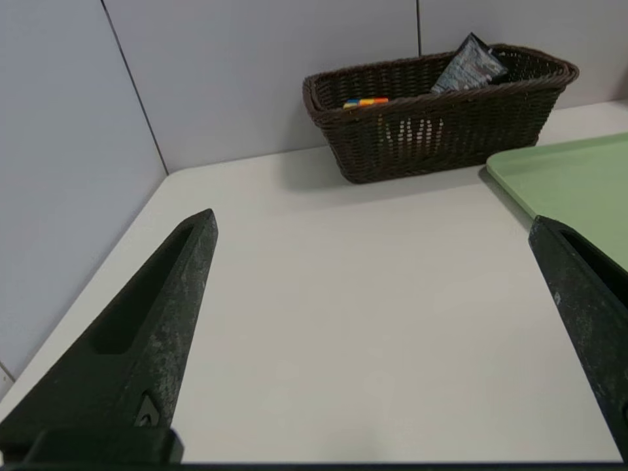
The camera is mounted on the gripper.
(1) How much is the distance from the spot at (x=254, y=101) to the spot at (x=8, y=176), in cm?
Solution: Just about 34.4 cm.
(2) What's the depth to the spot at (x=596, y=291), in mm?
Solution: The camera is 87 mm from the spot at (x=596, y=291).
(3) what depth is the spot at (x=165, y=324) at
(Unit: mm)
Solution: Maybe 86 mm.
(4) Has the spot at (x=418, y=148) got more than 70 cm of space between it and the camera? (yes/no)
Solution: No
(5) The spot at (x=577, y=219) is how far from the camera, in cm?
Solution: Around 35.8 cm.
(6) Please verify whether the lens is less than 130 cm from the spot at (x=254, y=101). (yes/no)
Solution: Yes
